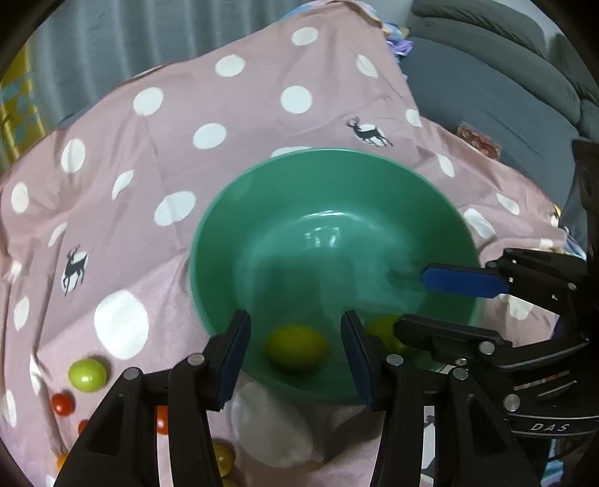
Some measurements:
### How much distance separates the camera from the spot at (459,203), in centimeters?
31.0 centimeters

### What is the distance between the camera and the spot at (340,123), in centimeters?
42.6 centimeters

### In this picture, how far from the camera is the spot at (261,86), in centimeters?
39.7 centimeters

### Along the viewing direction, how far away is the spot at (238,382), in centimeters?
13.9 centimeters

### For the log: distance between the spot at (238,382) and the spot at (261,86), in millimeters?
523 millimeters

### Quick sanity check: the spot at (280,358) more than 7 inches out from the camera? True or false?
false

